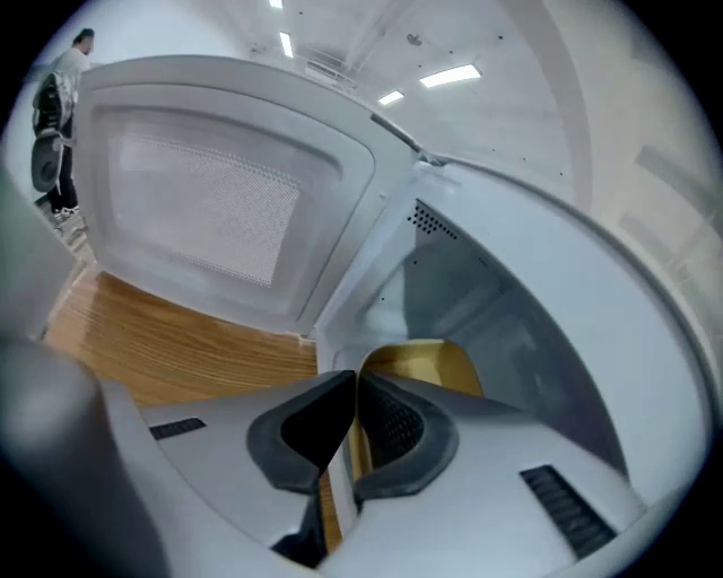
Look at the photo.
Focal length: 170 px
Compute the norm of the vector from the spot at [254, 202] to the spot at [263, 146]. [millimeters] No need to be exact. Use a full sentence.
The 3D distance between the spot at [254, 202] and the spot at [263, 146] comes to 42 mm.
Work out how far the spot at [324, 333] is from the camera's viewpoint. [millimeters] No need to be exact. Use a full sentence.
The estimated depth of the spot at [324, 333] from the camera is 216 mm.
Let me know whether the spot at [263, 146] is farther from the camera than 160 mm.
No
